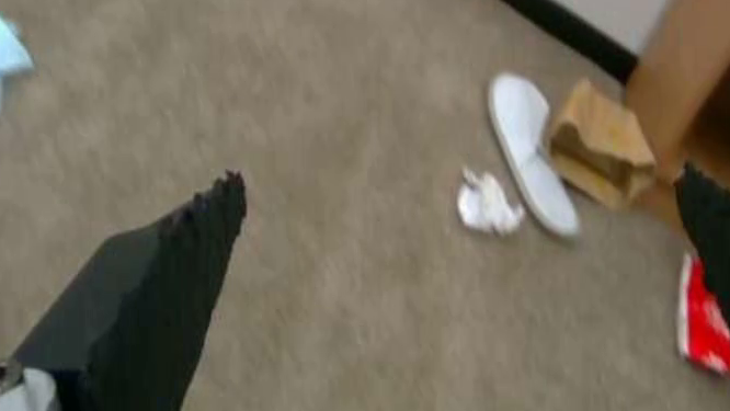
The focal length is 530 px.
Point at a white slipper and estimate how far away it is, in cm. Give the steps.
Location: (520, 109)
Edges: (509, 74), (551, 231)
Size in pixels = √((551 - 509)² + (231 - 74)²) = 163 px
Physical size ≈ 24.9 cm
Depth = focal length × physical size / size in pixels = 530 × 24.9 / 163 = 81.0 cm
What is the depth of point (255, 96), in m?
0.702
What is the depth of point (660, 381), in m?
0.686
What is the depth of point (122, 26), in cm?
68.2
